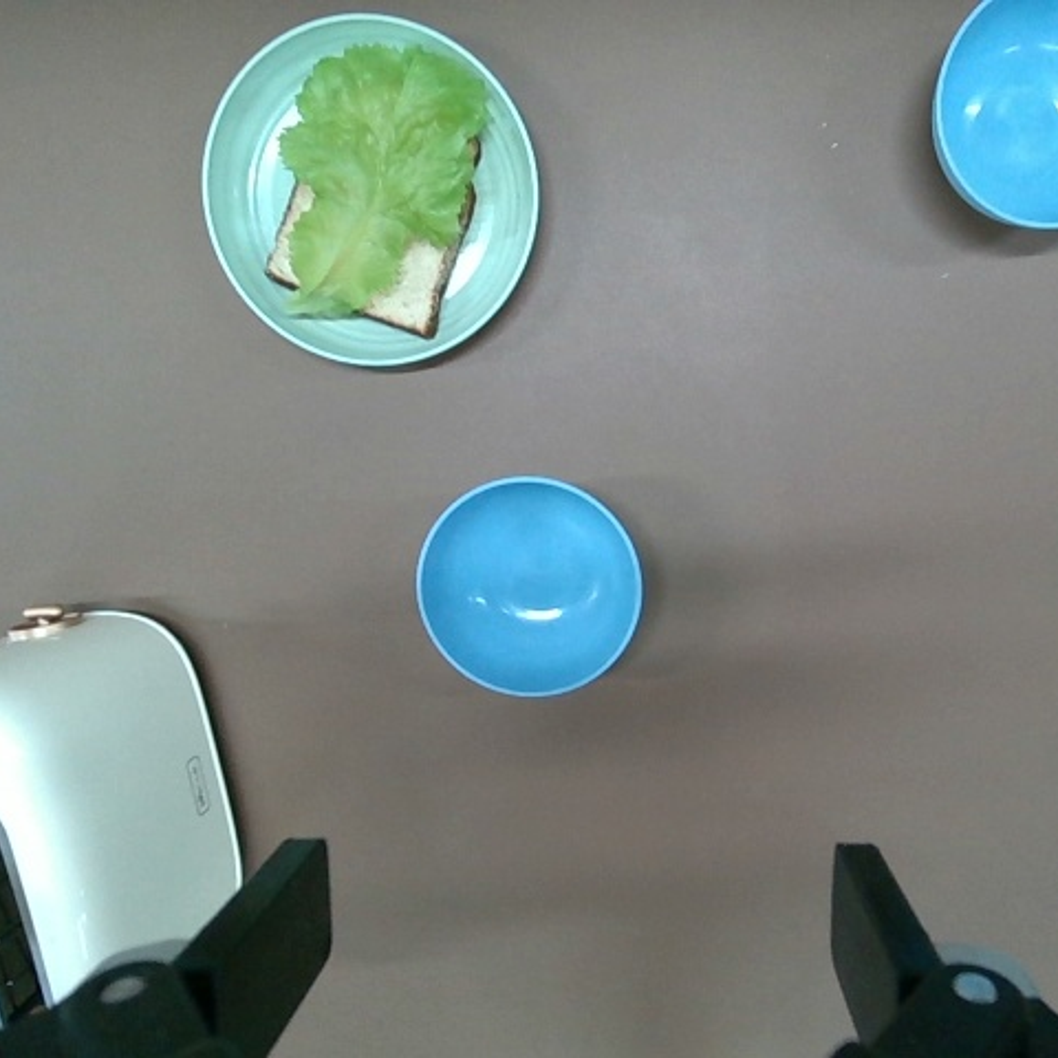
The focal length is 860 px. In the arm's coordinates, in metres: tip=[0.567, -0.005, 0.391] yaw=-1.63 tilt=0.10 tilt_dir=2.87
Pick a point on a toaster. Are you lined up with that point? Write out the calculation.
Toaster: at (82, 825)
Spot straight below the gripper: (636, 519)
Gap right in the picture: about -0.287 m
Gap up in the picture: about -0.130 m
Picture right, in the arm's axes = (cos(yaw), sin(yaw)) = (cos(-1.63), sin(-1.63)) = (-0.059, -0.998)
Picture up, in the arm's axes = (-sin(yaw), cos(yaw)) = (0.998, -0.059)
Move = gap right * picture right + gap up * picture up = -0.287 * (-0.059, -0.998) + (-0.130) * (0.998, -0.059) = (-0.113, 0.294) m
New position = tip + move = (0.567, -0.005) + (-0.113, 0.294) = (0.454, 0.289) m
Distance to move = sqrt((-0.113)^2 + 0.294^2) = 0.315 m
Lined up (within 0.02 m)? 0.315 >= 0.02, so no
